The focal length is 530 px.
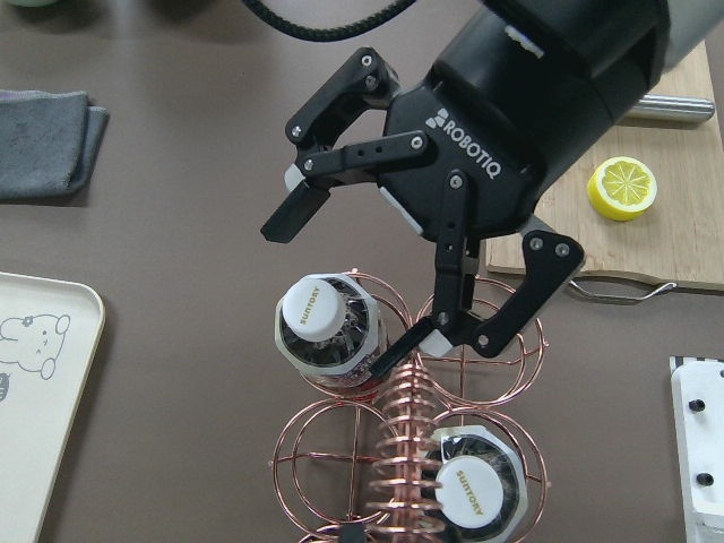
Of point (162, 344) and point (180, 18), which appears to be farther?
point (180, 18)

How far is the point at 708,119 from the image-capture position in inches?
21.39

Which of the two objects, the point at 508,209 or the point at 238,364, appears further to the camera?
the point at 238,364

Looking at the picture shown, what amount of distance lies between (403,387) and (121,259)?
0.310m

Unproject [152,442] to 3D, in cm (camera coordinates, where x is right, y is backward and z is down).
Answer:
(-18.1, -45.2, 14.5)

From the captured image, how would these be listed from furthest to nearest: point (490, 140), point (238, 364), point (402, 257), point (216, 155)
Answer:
point (216, 155), point (402, 257), point (238, 364), point (490, 140)

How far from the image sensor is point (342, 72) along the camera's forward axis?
227 millimetres

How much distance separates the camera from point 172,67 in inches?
22.79

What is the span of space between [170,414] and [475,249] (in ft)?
1.134

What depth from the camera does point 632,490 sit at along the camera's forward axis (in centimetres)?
44.3

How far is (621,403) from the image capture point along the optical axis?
0.466m

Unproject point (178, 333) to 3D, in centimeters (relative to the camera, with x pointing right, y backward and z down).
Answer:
(-16.9, -48.3, 5.4)

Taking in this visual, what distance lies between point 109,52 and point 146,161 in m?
0.151

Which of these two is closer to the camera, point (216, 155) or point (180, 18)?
point (216, 155)

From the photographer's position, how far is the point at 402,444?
0.347 meters

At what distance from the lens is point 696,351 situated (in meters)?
0.481

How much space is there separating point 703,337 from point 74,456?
1.873 ft

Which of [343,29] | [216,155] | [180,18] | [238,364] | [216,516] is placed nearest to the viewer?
[343,29]

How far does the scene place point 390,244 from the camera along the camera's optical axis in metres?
0.513

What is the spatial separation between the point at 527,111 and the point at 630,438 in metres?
0.371

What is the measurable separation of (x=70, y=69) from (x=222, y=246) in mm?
279

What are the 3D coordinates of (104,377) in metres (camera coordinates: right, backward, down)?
(-0.230, -0.470, 0.092)

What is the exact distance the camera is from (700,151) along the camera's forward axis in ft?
1.785
